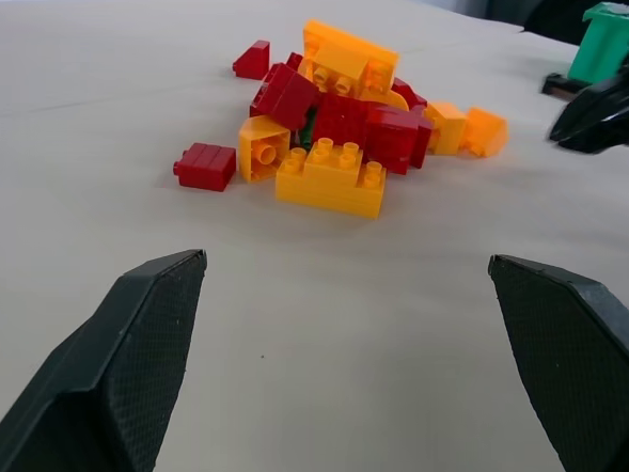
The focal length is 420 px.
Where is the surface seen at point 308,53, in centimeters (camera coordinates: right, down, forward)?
(-0.4, -12.1, 27.9)

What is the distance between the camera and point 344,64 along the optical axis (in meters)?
0.258

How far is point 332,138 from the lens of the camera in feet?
0.835

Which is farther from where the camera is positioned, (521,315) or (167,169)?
(167,169)

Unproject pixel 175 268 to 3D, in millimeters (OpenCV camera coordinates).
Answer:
(-27, 6, 82)

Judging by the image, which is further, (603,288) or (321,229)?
(321,229)

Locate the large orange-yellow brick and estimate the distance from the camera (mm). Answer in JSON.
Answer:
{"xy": [332, 176], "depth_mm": 236}

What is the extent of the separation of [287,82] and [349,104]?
0.039m

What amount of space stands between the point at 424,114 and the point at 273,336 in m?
0.222

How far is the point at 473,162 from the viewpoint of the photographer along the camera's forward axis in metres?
0.311

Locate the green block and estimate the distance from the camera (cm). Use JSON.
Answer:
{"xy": [310, 127], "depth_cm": 26.6}

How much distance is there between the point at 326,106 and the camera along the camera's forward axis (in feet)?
0.843

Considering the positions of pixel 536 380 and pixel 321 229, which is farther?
pixel 321 229

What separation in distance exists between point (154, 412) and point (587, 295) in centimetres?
7.6

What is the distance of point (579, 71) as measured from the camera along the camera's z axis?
521 millimetres

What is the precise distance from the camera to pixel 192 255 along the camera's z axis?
0.093 meters

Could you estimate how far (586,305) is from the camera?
0.223 feet

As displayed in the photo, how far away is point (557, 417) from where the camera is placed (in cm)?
7.3
